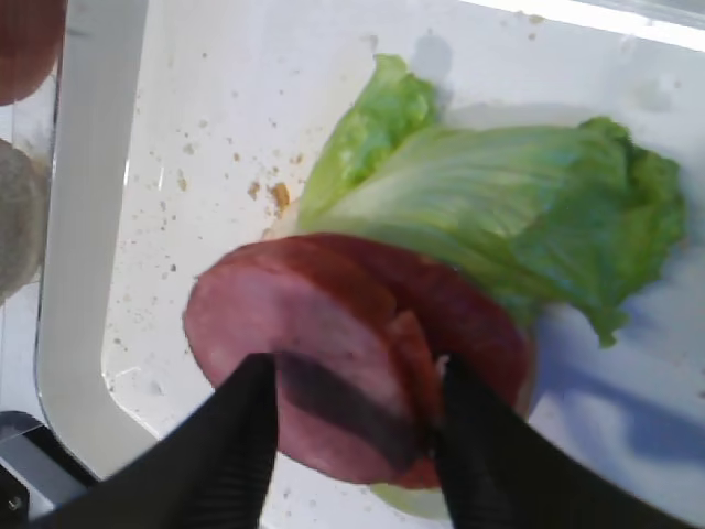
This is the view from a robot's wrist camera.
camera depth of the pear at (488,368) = can't see any pear
pixel of the meat patty = (288,343)
